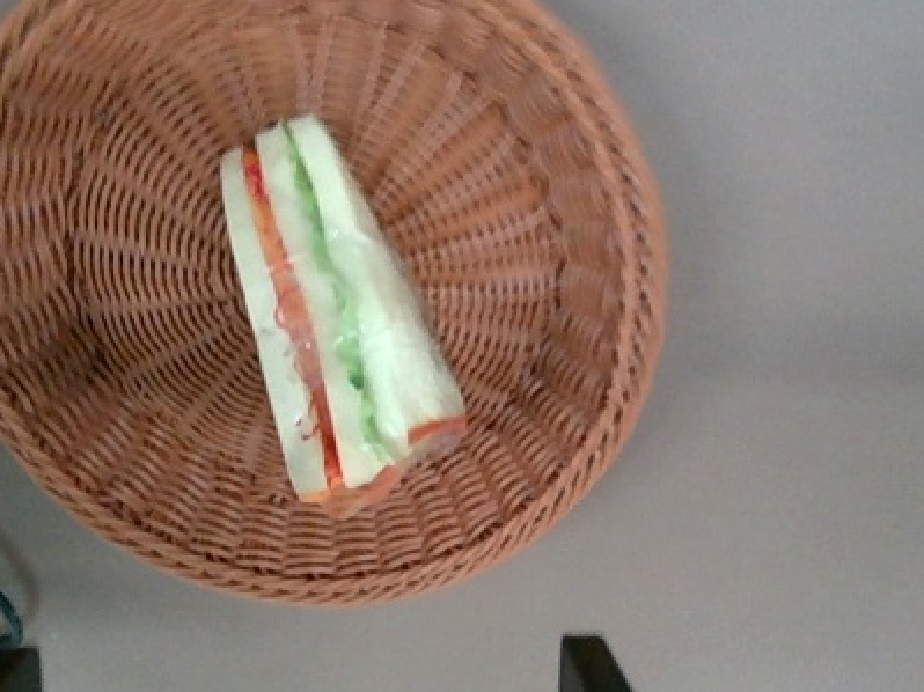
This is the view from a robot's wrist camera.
The breadth of the sandwich located at (360, 385) is about 6.3 centimetres.
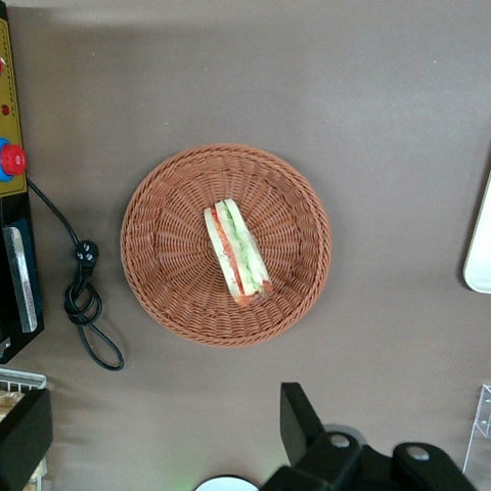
The breadth of the basket located at (174, 276) is about 29.1 centimetres.
